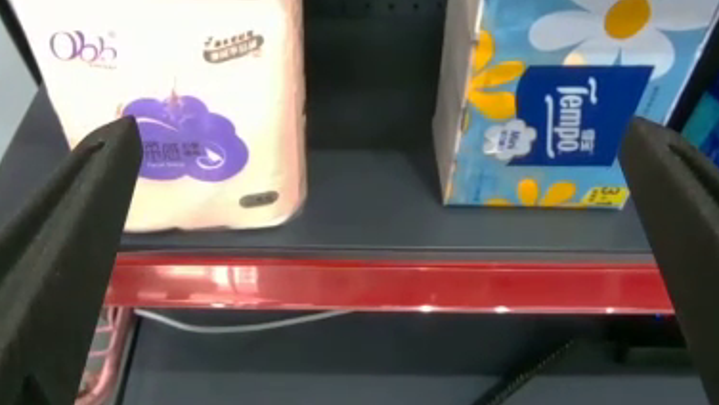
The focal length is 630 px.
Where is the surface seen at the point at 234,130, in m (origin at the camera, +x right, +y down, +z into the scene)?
(-0.074, -0.043, 0.371)

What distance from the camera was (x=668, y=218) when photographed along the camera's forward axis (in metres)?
0.114

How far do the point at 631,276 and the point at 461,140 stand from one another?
0.152 meters

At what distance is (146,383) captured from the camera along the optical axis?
2.556 feet

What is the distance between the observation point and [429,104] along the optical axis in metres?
0.523

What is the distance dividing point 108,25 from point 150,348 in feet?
1.873

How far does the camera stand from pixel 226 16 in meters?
0.319

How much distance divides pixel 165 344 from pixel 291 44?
1.883ft

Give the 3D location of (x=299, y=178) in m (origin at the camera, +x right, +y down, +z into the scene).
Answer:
(-0.041, -0.017, 0.427)

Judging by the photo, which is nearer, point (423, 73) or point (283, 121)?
point (283, 121)

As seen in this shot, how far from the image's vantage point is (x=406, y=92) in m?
0.531

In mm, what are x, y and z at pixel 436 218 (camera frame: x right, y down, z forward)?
(55, 11, 449)

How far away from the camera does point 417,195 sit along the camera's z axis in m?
0.462

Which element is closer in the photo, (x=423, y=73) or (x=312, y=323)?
(x=423, y=73)

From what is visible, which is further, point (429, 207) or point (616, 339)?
point (616, 339)

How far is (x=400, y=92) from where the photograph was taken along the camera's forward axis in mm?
531

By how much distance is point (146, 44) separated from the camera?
329mm

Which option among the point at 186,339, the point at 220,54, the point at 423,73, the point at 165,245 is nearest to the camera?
the point at 220,54

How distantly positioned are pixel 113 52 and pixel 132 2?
0.032 metres

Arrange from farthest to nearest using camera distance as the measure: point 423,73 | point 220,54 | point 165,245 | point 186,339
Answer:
point 186,339
point 423,73
point 165,245
point 220,54

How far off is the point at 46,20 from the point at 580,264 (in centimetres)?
36.2

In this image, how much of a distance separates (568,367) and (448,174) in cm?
46.6

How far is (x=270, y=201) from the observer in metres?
0.421
